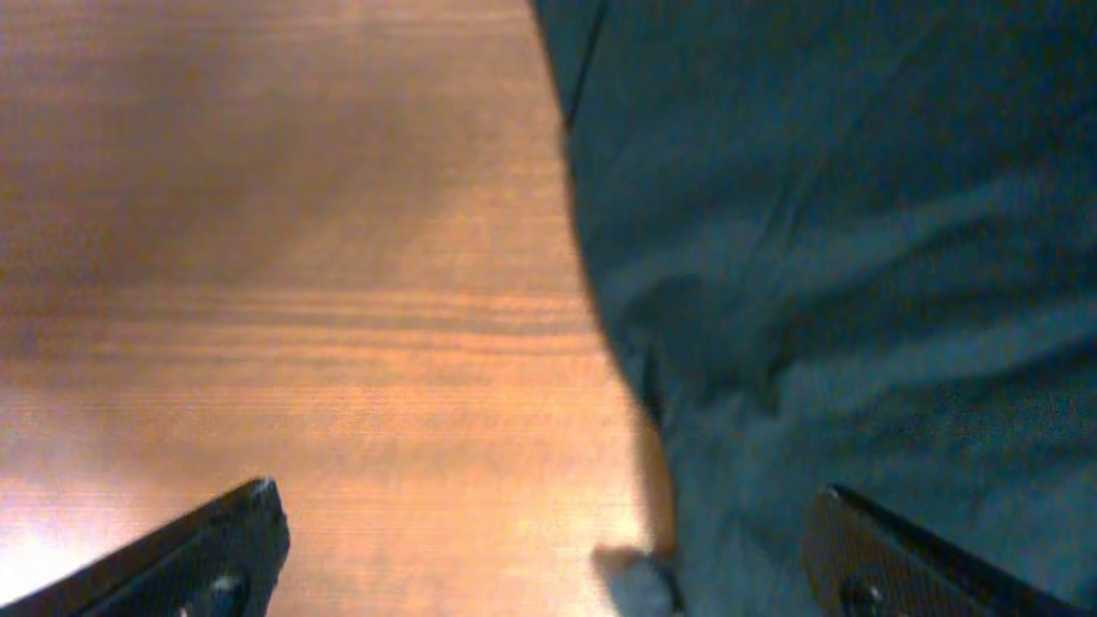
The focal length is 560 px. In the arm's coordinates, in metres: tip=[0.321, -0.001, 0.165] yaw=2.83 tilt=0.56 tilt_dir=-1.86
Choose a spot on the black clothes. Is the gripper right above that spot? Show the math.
Black clothes: at (741, 497)
Where the gripper would land: (550, 425)
Gap right in the image ~ 0.088 m
Gap up in the image ~ -0.032 m
Image right, in the arm's axes = (cos(yaw), sin(yaw)) = (cos(2.83), sin(2.83)) = (-0.952, 0.307)
Image up, in the arm's axes = (-sin(yaw), cos(yaw)) = (-0.307, -0.952)
Move = gap right * image right + gap up * image up = 0.088 * (-0.952, 0.307) + (-0.032) * (-0.307, -0.952) = (-0.074, 0.057) m
Goal = tip + move = (0.321, -0.001) + (-0.074, 0.057) = (0.247, 0.056) m
Distance to move = sqrt((-0.074)**2 + 0.057**2) = 0.093 m
Lined up (within 0.02 m)? 0.093 >= 0.02, so no
